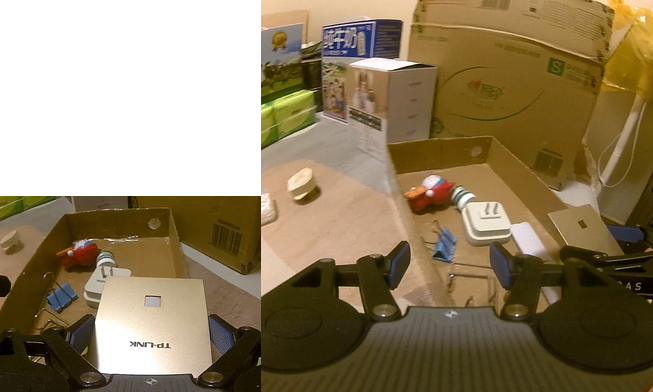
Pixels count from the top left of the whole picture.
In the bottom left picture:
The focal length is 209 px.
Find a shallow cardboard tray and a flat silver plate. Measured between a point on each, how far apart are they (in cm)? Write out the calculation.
Shallow cardboard tray: at (107, 219), depth ≈ 39.2 cm
Flat silver plate: at (152, 325), depth ≈ 12.7 cm
Gap in the image plane ≈ 15.4 cm
Depth gap = 39.2 - 12.7 = 26.5 cm
Total distance = sqrt(gap in the image plane^2 + depth gap^2) = sqrt(15.4^2 + 26.5^2) = 30.6 cm
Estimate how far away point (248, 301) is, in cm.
27.6
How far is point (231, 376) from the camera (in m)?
0.057
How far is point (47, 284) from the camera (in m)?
0.297
